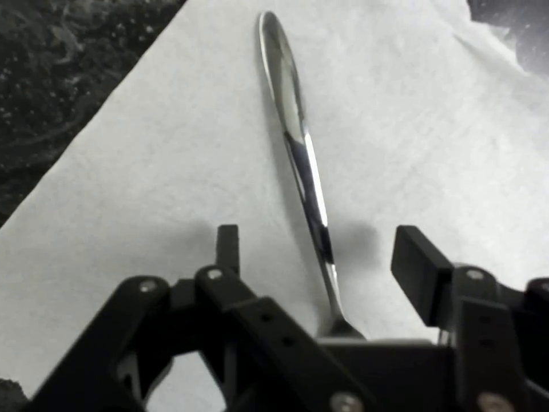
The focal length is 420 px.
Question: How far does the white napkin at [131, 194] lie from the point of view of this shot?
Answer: 17.0 centimeters

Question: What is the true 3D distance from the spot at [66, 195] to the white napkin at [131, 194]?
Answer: 2.7 centimeters

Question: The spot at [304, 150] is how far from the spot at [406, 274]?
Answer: 6.2 centimeters

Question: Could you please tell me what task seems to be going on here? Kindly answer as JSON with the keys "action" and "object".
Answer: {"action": "pick up", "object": "shiny metal utensil"}

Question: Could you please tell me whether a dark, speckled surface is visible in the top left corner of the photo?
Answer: Yes, it is.

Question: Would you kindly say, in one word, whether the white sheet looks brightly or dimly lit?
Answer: Brightly

